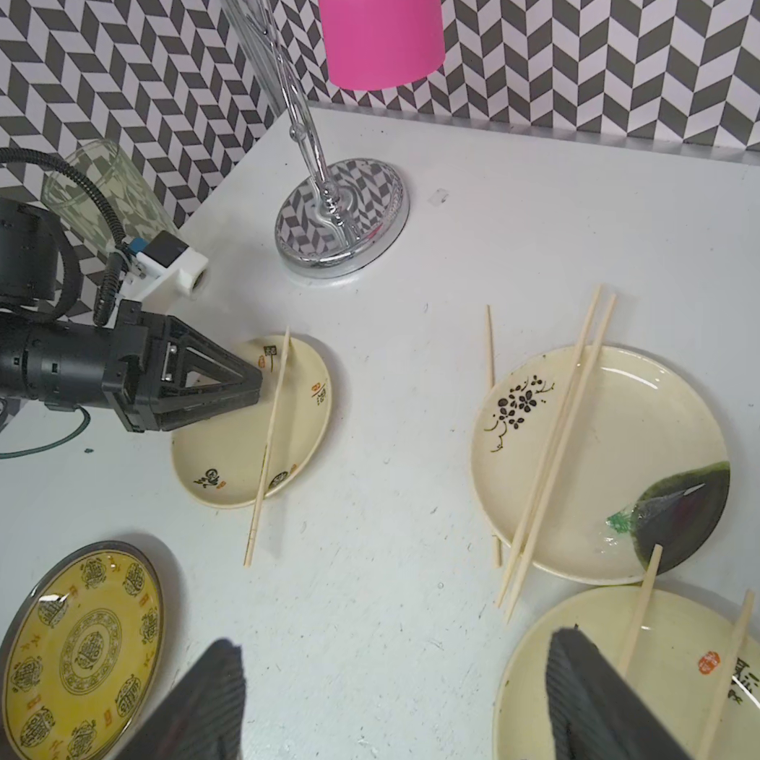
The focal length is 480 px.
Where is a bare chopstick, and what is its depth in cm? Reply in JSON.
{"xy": [287, 327], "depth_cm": 45.9}
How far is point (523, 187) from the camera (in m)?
0.475
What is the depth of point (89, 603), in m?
0.386
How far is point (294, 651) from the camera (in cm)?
32.3
